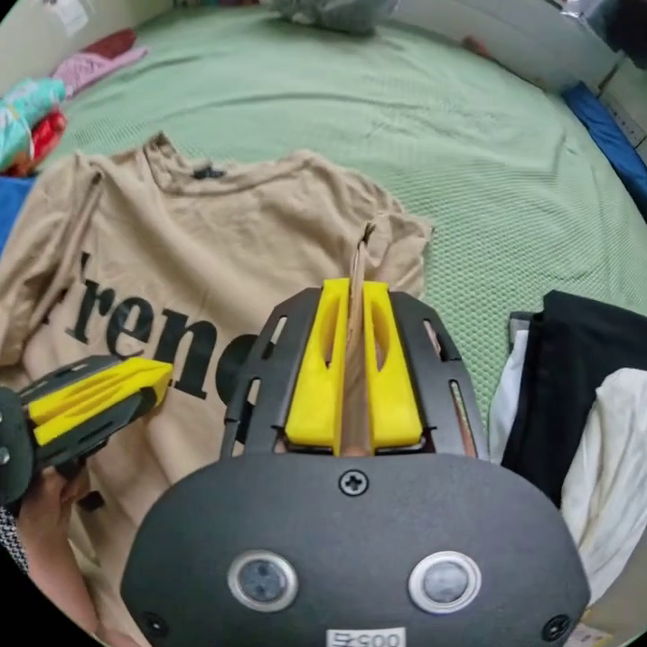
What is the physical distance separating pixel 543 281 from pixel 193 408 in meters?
0.437

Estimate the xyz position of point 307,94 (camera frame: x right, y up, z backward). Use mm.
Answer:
(-45, 400, -331)

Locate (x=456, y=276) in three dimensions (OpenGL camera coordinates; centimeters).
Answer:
(14.8, 5.1, -25.0)

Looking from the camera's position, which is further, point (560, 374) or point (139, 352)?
point (139, 352)

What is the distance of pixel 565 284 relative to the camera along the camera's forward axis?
0.251 meters

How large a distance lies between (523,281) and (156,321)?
1.402 feet

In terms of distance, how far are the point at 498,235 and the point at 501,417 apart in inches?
9.05

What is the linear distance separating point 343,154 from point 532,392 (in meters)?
0.353

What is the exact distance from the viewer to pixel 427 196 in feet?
0.897

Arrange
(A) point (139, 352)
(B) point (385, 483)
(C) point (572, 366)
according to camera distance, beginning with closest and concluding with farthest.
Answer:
(B) point (385, 483) < (C) point (572, 366) < (A) point (139, 352)

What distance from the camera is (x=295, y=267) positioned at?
0.251 m

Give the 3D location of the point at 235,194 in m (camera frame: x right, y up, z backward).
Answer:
(-0.109, 0.147, -0.265)

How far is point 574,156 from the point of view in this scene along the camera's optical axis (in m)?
0.363

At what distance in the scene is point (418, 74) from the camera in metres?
0.408

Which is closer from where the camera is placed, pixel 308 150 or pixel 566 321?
pixel 566 321

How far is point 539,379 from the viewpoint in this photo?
0.555ft

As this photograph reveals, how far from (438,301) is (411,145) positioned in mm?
250

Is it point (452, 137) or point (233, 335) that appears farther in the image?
point (452, 137)

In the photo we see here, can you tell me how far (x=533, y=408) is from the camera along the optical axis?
166 millimetres

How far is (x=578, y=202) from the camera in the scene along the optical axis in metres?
0.305

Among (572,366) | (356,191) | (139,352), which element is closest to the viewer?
(572,366)

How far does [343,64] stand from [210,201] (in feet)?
1.674

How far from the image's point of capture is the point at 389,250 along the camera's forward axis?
0.248 meters
